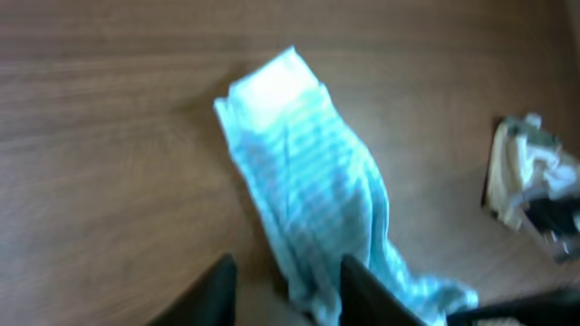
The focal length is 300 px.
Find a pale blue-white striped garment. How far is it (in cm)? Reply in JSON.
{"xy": [304, 162], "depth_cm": 22.5}
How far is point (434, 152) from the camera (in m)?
0.324
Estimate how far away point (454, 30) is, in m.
0.372
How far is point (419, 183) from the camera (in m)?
0.305
